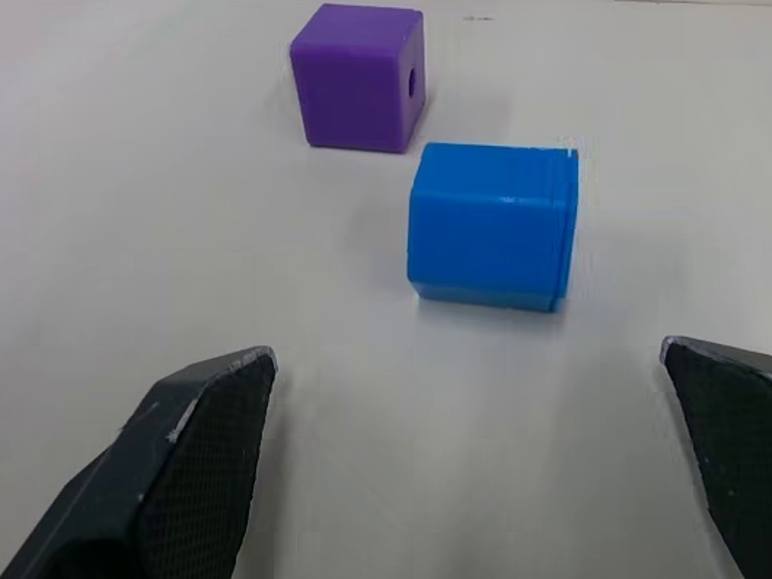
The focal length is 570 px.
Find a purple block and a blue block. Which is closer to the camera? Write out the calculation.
Purple block: at (359, 75), depth ≈ 14.5 cm
Blue block: at (494, 241), depth ≈ 10.5 cm
Comparison: 10.5 < 14.5
Closer to the camera: blue block
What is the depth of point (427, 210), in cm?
10.4
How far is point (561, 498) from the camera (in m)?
0.095
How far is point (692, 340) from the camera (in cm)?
9.3
